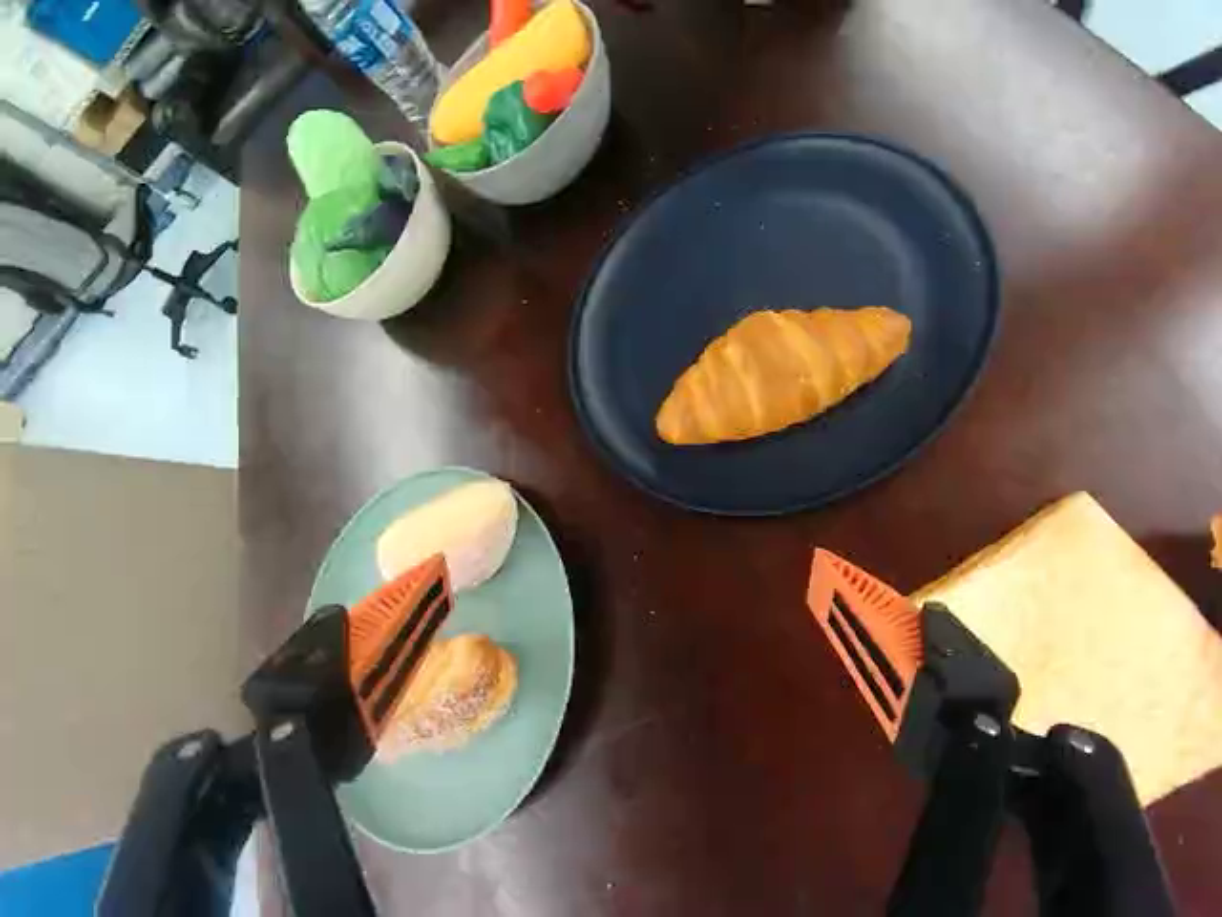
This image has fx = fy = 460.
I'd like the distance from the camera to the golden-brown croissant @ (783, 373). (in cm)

23.9cm

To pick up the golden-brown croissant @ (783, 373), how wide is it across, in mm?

65mm

